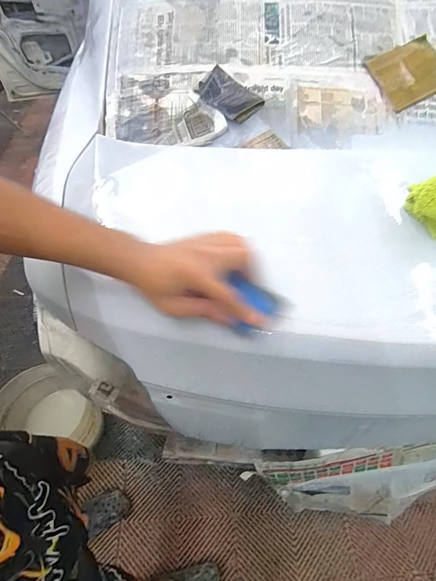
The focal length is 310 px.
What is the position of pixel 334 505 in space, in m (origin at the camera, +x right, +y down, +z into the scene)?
(0.334, 0.615, 0.860)

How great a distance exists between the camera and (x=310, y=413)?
16.38 inches

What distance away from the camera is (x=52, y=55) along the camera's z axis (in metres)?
2.146

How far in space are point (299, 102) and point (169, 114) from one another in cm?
22.7

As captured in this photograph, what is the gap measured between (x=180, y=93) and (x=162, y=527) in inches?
50.17

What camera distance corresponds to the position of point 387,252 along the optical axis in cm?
41.9

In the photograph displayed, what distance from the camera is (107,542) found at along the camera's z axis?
1.014 meters

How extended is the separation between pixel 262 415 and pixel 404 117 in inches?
21.93

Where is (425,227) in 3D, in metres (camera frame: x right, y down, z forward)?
(0.290, -0.087, 0.434)

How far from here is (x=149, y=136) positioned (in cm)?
56.2

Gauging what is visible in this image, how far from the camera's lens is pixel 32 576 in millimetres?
316

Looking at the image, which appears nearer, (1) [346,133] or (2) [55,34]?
(1) [346,133]

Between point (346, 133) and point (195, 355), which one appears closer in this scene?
point (195, 355)

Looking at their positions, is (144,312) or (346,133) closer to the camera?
(144,312)

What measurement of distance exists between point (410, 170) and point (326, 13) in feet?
1.123

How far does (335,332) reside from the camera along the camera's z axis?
0.349 metres

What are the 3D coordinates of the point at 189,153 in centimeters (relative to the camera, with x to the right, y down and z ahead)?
(-4.6, -22.8, 53.4)

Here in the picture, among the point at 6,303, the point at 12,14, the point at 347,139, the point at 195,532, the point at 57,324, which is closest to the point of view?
the point at 347,139

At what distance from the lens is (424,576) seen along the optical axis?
970 mm

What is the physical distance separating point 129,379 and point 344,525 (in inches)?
39.22

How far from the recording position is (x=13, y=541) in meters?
0.287

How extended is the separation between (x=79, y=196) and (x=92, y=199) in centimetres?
2.0

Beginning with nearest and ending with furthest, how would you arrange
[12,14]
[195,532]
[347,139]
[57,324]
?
1. [347,139]
2. [57,324]
3. [195,532]
4. [12,14]
